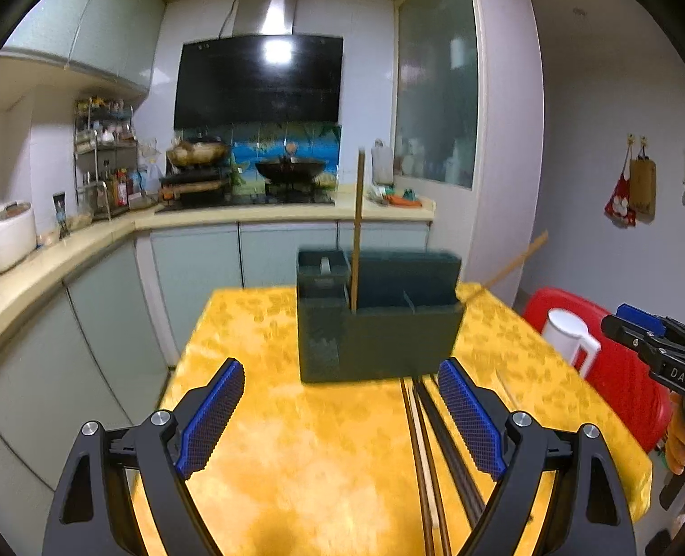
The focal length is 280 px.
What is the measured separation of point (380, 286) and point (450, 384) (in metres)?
0.245

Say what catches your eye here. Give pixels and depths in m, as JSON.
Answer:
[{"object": "black range hood", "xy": [258, 78], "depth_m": 1.057}]

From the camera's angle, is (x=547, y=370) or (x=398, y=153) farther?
(x=398, y=153)

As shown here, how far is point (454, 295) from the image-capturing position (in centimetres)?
35.6

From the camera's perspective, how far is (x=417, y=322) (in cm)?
32.0

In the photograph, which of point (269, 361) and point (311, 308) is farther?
point (269, 361)

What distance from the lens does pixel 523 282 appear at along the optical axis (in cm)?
206.9

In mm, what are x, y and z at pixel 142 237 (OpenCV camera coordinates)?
(-764, -164, 857)

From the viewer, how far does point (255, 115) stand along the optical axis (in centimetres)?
113.9

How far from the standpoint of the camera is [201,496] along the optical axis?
0.178 m

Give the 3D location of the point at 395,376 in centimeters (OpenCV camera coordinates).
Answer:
(7.2, 13.3, 35.6)

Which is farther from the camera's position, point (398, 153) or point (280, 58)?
point (398, 153)

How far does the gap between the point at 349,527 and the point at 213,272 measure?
3.223 ft

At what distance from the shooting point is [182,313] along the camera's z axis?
3.340 ft

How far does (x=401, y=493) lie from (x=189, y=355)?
351mm

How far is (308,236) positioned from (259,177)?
25.07 inches

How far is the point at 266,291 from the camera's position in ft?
1.916

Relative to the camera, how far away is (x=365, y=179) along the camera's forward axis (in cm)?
151.0
